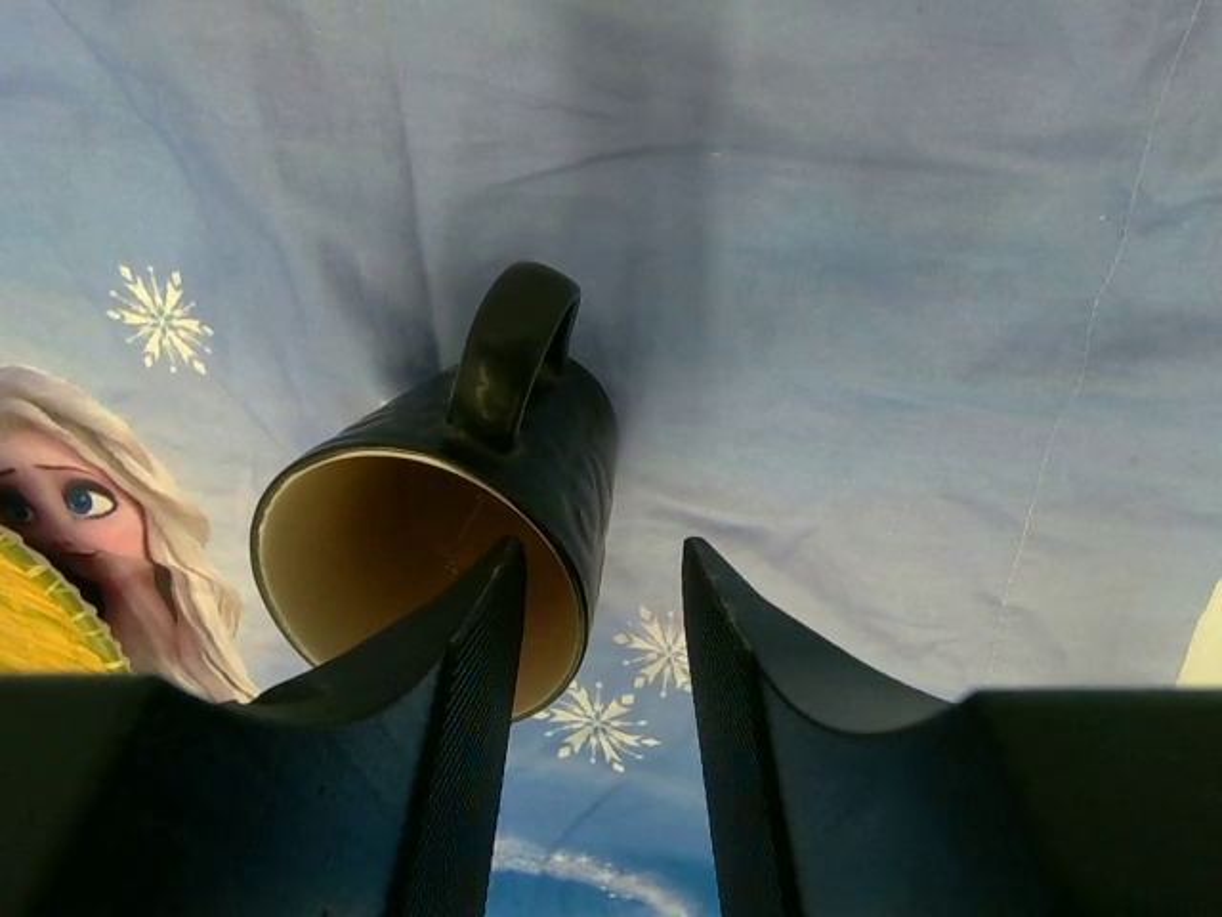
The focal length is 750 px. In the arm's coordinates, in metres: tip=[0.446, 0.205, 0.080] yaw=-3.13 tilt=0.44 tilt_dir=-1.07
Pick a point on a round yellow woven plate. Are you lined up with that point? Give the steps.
Round yellow woven plate: pixel (52, 631)
Going straight down, the gripper lands at: (599, 548)
Error right in the picture: about -0.230 m
Error up in the picture: about -0.108 m
Picture right, in the arm's axes = (cos(yaw), sin(yaw)) = (cos(-3.13), sin(-3.13)) = (-1.000, -0.012)
Picture up, in the arm's axes = (-sin(yaw), cos(yaw)) = (0.012, -1.000)
Move = error right * picture right + error up * picture up = -0.230 * (-1.000, -0.012) + (-0.108) * (0.012, -1.000) = (0.229, 0.111) m
New position = tip + move = (0.446, 0.205) + (0.229, 0.111) = (0.675, 0.316) m
Distance to move = sqrt(0.229^2 + 0.111^2) = 0.254 m
Lined up (within 0.02 m)? 0.254 >= 0.02, so no
